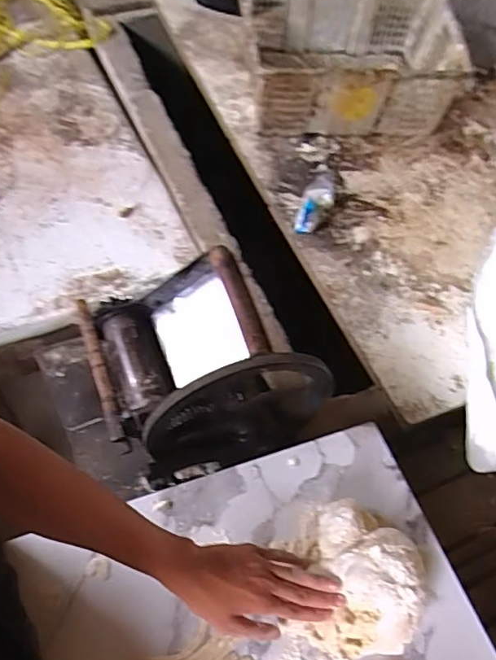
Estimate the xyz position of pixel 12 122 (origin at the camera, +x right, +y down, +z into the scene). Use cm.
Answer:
(-52.1, -42.7, 134.1)

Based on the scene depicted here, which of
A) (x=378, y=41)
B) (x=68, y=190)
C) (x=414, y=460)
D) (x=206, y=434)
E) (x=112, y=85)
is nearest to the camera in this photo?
(x=206, y=434)

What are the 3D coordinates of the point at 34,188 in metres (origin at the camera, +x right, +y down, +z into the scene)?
(-0.444, -0.268, 1.228)

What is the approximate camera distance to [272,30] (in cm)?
147.0

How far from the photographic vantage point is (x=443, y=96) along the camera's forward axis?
1.351 metres

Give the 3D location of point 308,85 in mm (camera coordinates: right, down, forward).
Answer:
(125, -469, 1256)

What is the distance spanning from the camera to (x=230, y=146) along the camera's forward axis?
4.605 feet

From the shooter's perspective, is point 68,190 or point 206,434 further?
point 68,190

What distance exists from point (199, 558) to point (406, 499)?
0.956ft

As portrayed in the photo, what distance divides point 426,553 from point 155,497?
1.111ft

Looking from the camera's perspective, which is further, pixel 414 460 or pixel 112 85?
pixel 112 85

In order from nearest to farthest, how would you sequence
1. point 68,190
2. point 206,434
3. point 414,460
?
point 206,434 → point 414,460 → point 68,190

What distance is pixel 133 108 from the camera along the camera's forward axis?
1.363m

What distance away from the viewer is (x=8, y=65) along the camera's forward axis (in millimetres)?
1411

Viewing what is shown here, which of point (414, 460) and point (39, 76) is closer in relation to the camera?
point (414, 460)

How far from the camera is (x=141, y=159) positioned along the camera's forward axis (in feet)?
4.263

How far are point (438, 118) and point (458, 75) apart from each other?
92 mm

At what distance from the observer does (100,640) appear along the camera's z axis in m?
0.527

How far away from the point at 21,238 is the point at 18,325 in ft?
0.663

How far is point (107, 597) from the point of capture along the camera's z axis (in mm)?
557

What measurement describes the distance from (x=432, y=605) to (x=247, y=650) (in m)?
0.225

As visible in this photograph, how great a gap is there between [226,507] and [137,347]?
252mm

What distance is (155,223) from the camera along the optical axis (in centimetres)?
120.9
